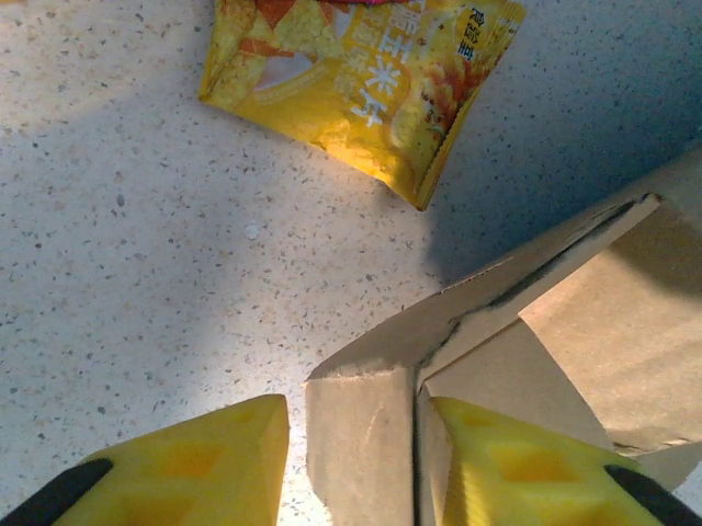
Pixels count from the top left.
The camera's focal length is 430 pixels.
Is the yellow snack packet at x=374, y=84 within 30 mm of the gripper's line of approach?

no

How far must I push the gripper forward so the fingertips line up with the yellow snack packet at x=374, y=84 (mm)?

160 mm

